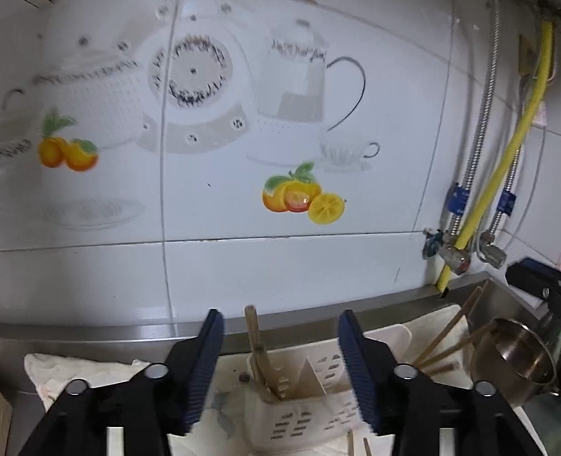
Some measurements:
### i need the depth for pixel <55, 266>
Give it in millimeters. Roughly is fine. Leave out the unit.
232

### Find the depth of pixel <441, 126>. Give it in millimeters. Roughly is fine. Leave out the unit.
322

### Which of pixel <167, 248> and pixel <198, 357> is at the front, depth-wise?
pixel <198, 357>

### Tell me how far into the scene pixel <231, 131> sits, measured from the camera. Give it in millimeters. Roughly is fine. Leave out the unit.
247

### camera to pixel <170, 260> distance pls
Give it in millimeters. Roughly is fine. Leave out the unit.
279

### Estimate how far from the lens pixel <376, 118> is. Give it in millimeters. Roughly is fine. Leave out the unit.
288

